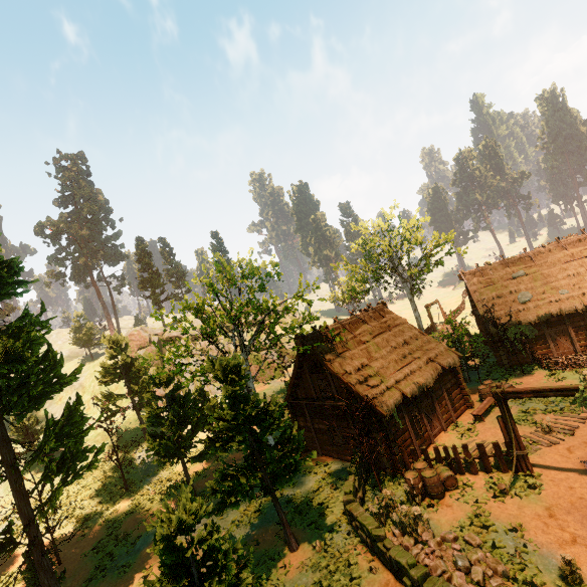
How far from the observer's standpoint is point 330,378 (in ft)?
62.4

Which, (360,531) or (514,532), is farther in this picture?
(360,531)

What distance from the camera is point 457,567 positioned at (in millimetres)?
10210

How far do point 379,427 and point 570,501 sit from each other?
723cm

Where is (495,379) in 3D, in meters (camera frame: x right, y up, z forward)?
(14.92, -6.42, 24.35)

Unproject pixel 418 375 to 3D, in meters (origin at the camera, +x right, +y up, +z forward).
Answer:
(7.19, -4.76, 18.79)

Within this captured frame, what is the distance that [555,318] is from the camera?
2430 centimetres

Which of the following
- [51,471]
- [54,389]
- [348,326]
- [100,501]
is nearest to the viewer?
[51,471]

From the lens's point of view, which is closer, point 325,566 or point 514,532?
point 514,532

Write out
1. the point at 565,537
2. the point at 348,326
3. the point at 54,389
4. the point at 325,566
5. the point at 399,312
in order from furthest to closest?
the point at 399,312 → the point at 348,326 → the point at 54,389 → the point at 325,566 → the point at 565,537

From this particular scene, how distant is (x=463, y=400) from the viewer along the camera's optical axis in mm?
20912

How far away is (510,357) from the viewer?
25587mm

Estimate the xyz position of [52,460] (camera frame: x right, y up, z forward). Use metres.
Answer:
(-13.24, -9.22, 17.20)

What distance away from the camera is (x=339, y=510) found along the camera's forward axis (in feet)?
49.7

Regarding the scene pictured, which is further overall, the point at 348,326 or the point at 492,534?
the point at 348,326

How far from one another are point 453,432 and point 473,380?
8.64 meters

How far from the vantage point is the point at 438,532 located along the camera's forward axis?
1209 centimetres

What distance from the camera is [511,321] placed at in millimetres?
25028

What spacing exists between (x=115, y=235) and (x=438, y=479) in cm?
7265

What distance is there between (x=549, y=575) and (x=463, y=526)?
2778 millimetres

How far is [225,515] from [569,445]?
17340 millimetres

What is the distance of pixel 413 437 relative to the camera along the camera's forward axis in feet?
57.1

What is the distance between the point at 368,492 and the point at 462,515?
4.48 meters
